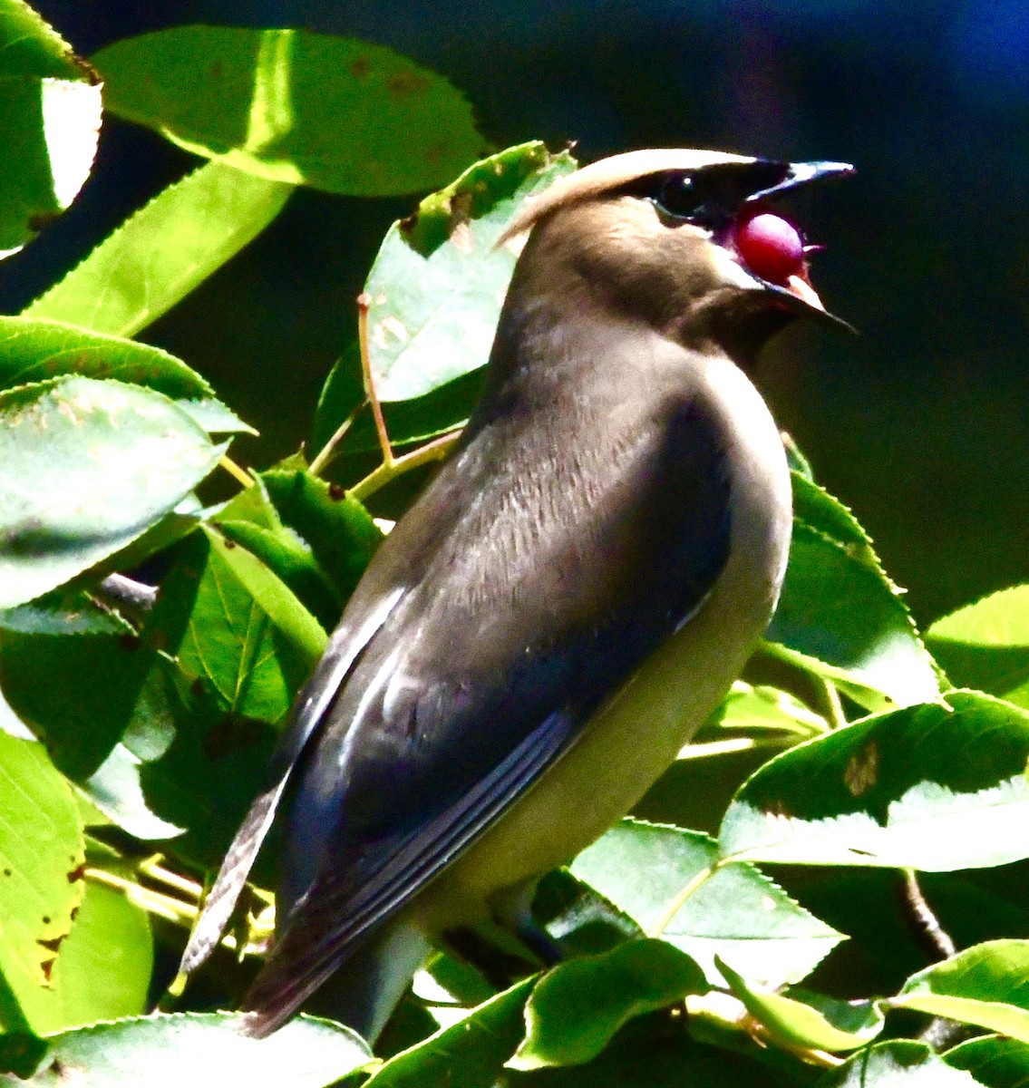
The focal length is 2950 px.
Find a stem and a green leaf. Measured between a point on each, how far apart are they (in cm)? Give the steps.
Stem: at (368, 375), depth ~ 38.1 cm
Green leaf: at (295, 108), depth ~ 38.1 cm
Gap across the image ~ 3.6 cm
Depth gap = 38.1 - 38.1 = 0.0 cm
Straight-line distance = sqrt(gap across the image**2 + depth gap**2) = sqrt(3.6**2 + 0.0**2) = 3.6 cm
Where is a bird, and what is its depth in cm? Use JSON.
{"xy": [540, 587], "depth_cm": 38.2}
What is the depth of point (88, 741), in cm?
34.6
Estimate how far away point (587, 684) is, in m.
0.38
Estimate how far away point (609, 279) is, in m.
0.42
